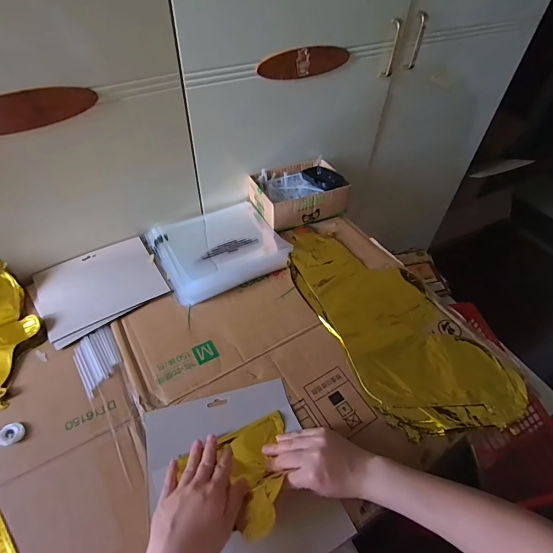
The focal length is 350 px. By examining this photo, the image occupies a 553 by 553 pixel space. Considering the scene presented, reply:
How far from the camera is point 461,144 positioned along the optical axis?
121.8cm

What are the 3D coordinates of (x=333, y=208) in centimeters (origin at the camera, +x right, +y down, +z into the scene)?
(12.3, -14.6, 76.1)

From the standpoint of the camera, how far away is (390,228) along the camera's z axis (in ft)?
5.036

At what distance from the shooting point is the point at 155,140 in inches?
25.49

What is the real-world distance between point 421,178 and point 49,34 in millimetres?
1232

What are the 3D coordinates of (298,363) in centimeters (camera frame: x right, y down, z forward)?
(3.4, 13.6, 55.4)

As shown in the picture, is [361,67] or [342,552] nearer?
[342,552]

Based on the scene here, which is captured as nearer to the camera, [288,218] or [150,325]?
[150,325]

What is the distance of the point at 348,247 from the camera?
0.735 m

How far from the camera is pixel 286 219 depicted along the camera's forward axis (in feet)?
2.375

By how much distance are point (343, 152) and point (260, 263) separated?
40.4 centimetres

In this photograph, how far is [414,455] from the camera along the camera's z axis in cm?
47.6

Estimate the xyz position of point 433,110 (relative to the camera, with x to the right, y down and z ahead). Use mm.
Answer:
(544, -574, 1228)

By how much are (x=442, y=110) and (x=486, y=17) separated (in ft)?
0.877

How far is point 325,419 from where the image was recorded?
49.9 centimetres

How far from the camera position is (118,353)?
0.546 m

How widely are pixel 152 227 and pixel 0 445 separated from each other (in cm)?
42.2

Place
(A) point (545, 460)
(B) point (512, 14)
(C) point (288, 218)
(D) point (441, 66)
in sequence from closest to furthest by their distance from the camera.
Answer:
(C) point (288, 218) < (A) point (545, 460) < (B) point (512, 14) < (D) point (441, 66)

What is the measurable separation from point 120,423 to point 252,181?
20.02 inches

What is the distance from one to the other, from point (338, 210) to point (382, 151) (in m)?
0.798

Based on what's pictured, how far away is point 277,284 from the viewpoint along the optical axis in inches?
25.77

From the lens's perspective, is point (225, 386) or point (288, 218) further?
point (288, 218)

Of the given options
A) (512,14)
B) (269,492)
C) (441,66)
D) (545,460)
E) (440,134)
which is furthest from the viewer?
(440,134)
